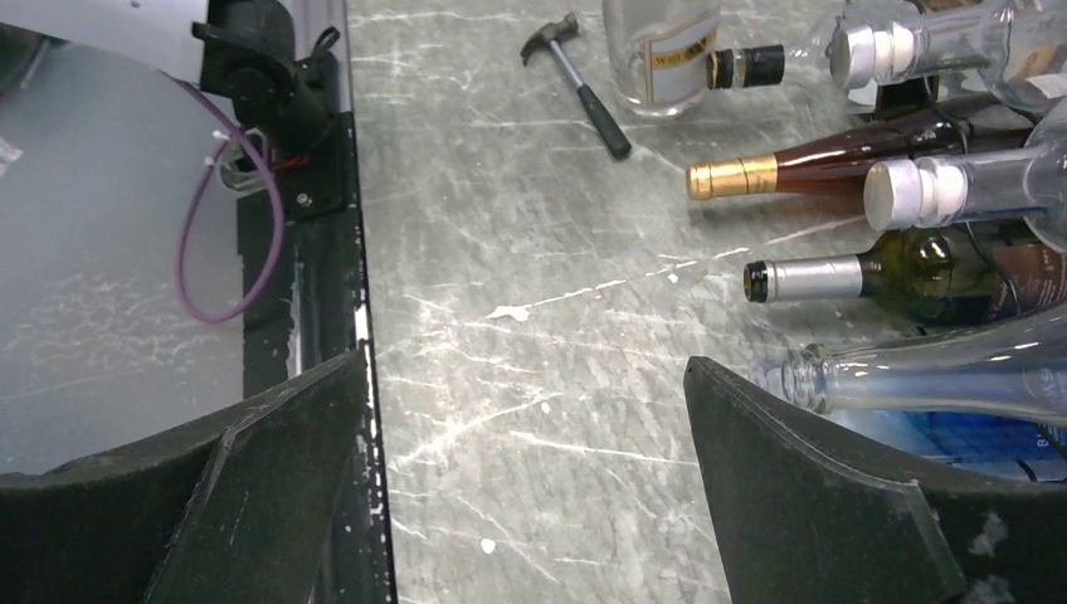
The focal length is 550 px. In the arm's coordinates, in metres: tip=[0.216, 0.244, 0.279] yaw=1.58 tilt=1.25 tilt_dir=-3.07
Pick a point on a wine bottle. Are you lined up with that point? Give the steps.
Wine bottle: at (924, 273)
Spot straight below the gripper: (607, 458)
Gap right in the picture: about 0.206 m
Gap up in the picture: about 0.100 m
Picture right, in the arm's axes = (cos(yaw), sin(yaw)) = (cos(1.58), sin(1.58)) = (-0.009, 1.000)
Picture up, in the arm's axes = (-sin(yaw), cos(yaw)) = (-1.000, -0.009)
Move = gap right * picture right + gap up * picture up = 0.206 * (-0.009, 1.000) + 0.100 * (-1.000, -0.009) = (-0.102, 0.205) m
New position = tip + move = (0.216, 0.244) + (-0.102, 0.205) = (0.114, 0.449) m
Length of the move = sqrt((-0.102)^2 + 0.205^2) = 0.229 m
Lined up (within 0.02 m)? 0.229 >= 0.02, so no
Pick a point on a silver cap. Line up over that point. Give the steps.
Silver cap: at (853, 53)
Spot straight below the gripper: (607, 458)
Gap right in the picture: about 0.154 m
Gap up in the picture: about 0.191 m
Picture right, in the arm's axes = (cos(yaw), sin(yaw)) = (cos(1.58), sin(1.58)) = (-0.009, 1.000)
Picture up, in the arm's axes = (-sin(yaw), cos(yaw)) = (-1.000, -0.009)
Move = gap right * picture right + gap up * picture up = 0.154 * (-0.009, 1.000) + 0.191 * (-1.000, -0.009) = (-0.192, 0.152) m
New position = tip + move = (0.216, 0.244) + (-0.192, 0.152) = (0.024, 0.396) m
Length of the move = sqrt((-0.192)^2 + 0.152^2) = 0.245 m
Lined up already (within 0.02 m)? 0.245 >= 0.02, so no
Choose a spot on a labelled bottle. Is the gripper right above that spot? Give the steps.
Labelled bottle: at (661, 32)
Spot straight below the gripper: (607, 458)
Gap right in the picture: about 0.060 m
Gap up in the picture: about 0.283 m
Picture right, in the arm's axes = (cos(yaw), sin(yaw)) = (cos(1.58), sin(1.58)) = (-0.009, 1.000)
Picture up, in the arm's axes = (-sin(yaw), cos(yaw)) = (-1.000, -0.009)
Move = gap right * picture right + gap up * picture up = 0.060 * (-0.009, 1.000) + 0.283 * (-1.000, -0.009) = (-0.284, 0.057) m
New position = tip + move = (0.216, 0.244) + (-0.284, 0.057) = (-0.068, 0.301) m
Length of the move = sqrt((-0.284)^2 + 0.057^2) = 0.290 m
Lined up (within 0.02 m)? 0.290 >= 0.02, so no
